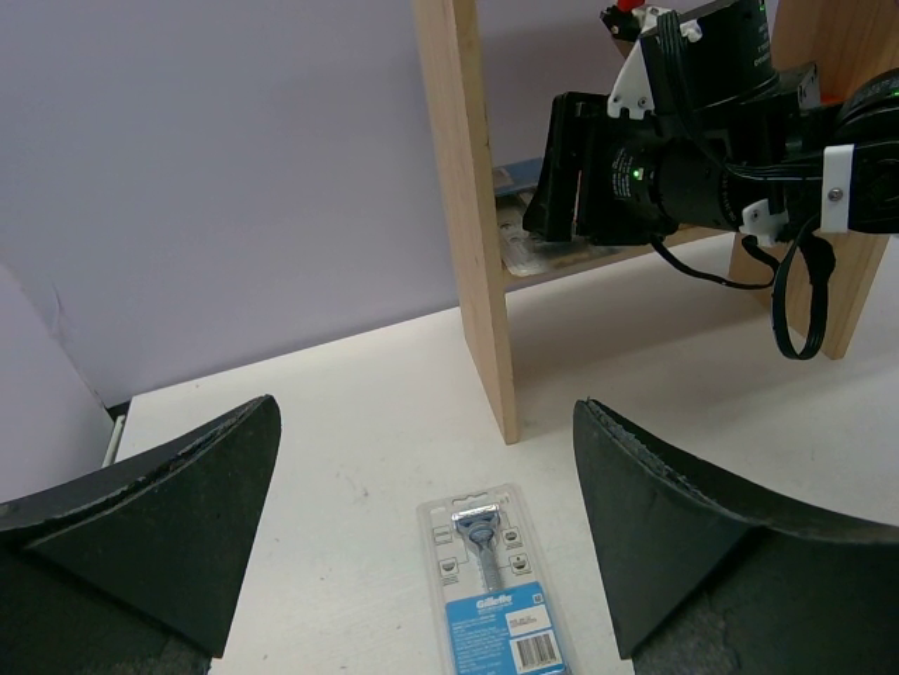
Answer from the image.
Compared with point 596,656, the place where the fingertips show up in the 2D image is higher.
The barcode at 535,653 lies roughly 341 mm from the fingertips.
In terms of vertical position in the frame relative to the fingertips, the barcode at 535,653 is further down.
